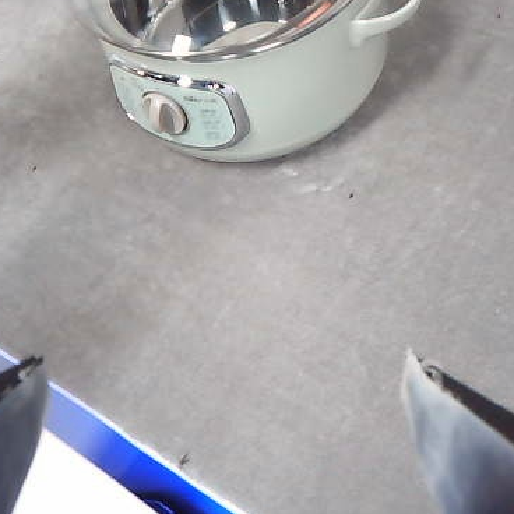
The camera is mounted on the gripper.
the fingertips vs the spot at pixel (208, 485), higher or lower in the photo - Higher.
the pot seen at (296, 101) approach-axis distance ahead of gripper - 37 centimetres.
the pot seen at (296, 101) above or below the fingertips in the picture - Above.
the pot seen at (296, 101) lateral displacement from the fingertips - Right: 5 centimetres.
